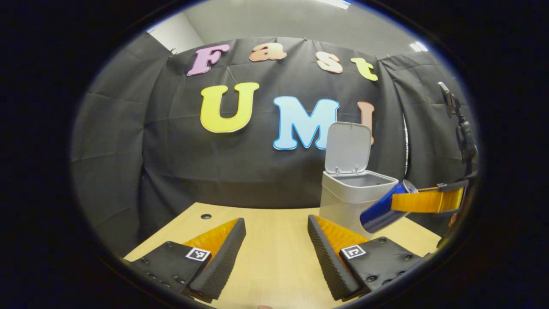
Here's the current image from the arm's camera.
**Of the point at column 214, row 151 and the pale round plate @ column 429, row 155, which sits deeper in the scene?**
Not found.

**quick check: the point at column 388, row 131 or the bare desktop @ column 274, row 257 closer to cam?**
The bare desktop @ column 274, row 257.

